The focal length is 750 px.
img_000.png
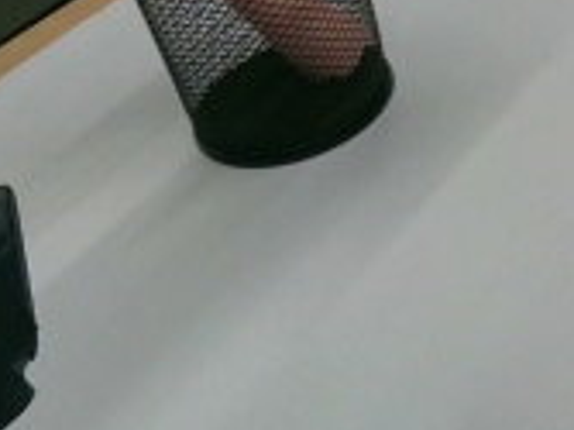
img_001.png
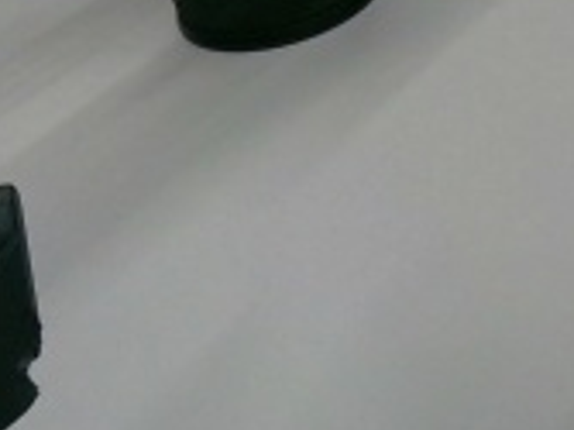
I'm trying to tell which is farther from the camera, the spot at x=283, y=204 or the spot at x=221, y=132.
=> spot at x=221, y=132
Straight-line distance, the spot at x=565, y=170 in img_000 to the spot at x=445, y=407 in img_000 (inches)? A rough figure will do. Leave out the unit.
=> 4
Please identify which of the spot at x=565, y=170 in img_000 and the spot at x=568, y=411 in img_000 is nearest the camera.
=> spot at x=568, y=411 in img_000
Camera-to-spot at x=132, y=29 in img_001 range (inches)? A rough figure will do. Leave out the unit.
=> 13
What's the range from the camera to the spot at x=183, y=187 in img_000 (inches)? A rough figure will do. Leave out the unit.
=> 11
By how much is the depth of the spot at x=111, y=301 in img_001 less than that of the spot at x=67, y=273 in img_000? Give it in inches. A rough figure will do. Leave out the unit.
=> 3
